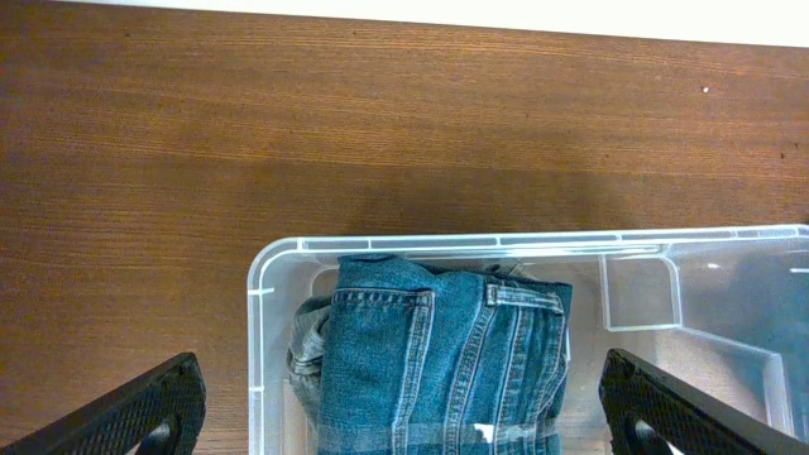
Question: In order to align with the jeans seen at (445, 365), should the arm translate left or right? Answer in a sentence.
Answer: With the gripper as reference, the jeans seen at (445, 365) sit to the right.

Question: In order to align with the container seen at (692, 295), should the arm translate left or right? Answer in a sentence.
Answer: With the gripper as reference, the container seen at (692, 295) sits to the right.

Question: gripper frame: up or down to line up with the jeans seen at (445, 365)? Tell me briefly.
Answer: Go down.

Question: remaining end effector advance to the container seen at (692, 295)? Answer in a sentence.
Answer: Looking down the gripper's axis, the fingertips are behind the container seen at (692, 295) by 0.267 meters.

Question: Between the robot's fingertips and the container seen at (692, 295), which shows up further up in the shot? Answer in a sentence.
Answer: The container seen at (692, 295) is further up in the shot.

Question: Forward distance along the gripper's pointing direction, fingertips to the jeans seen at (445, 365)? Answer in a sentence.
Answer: To be level with the jeans seen at (445, 365), the gripper must still advance 0.136 meters.

